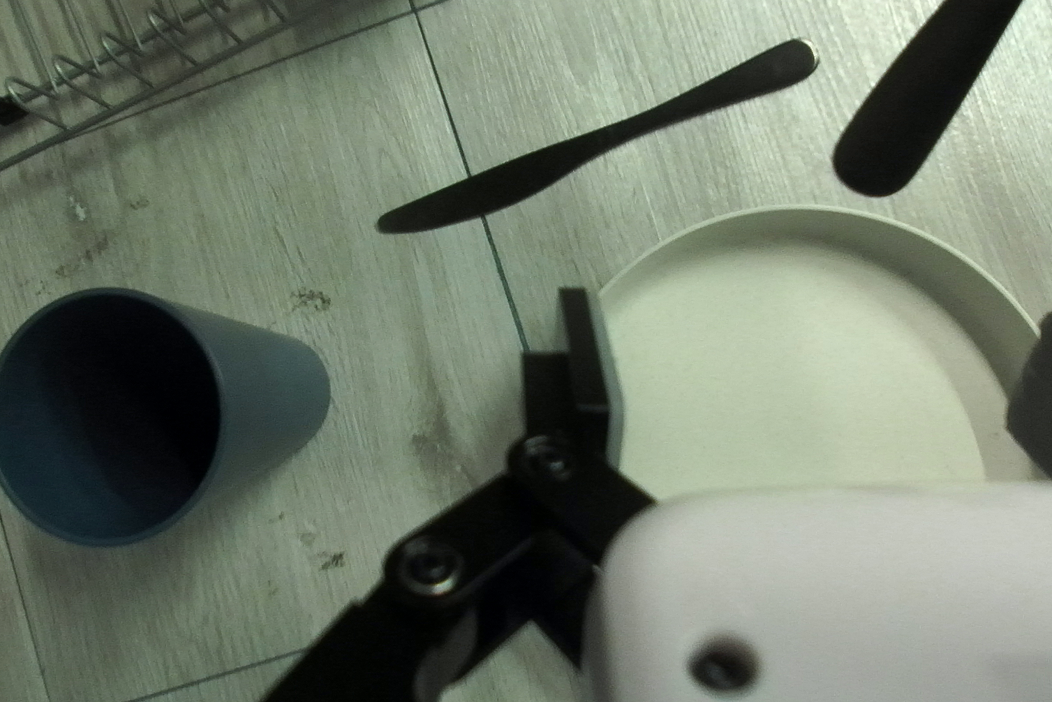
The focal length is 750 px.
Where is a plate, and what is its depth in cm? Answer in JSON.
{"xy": [824, 341], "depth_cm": 37.5}
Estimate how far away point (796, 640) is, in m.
0.067
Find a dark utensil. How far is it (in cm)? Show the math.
Position in the image: (782, 66)
Endpoints: (391, 233), (815, 52)
Size in the image = sqrt((815 - 391)^2 + (233 - 52)^2) = 461 px
Actual size ≈ 23.5 cm
Distance = focal length * actual size / size in the image = 750 * 23.5 / 461 = 38.2 cm
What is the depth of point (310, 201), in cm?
40.7
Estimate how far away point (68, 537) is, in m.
0.258
